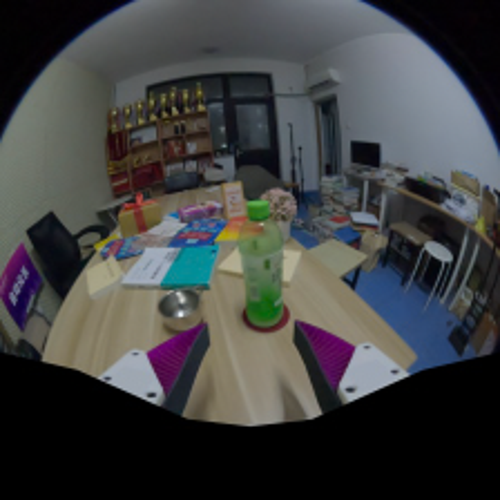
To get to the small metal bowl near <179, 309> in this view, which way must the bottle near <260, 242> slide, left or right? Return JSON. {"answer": "left"}
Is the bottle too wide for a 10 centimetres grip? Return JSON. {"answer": false}
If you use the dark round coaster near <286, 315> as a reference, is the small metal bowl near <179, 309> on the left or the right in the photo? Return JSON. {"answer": "left"}
